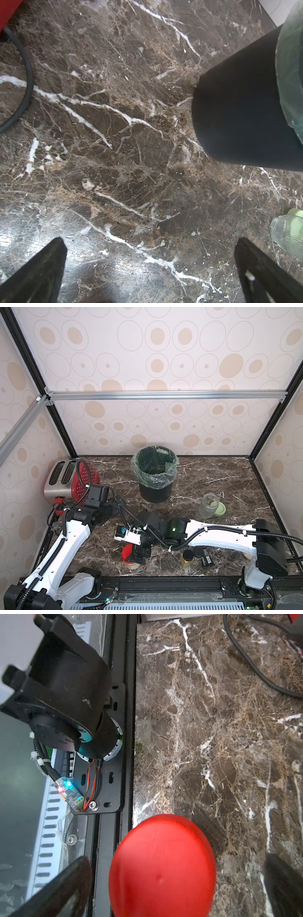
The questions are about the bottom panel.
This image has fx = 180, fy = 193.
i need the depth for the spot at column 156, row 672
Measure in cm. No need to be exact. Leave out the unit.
31
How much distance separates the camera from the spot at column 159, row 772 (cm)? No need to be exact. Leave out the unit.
26
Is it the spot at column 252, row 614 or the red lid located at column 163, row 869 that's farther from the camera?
spot at column 252, row 614
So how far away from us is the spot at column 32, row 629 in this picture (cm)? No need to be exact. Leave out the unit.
14
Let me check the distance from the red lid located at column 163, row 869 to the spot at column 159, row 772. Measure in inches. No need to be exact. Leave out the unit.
6
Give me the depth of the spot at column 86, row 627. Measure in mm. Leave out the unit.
372
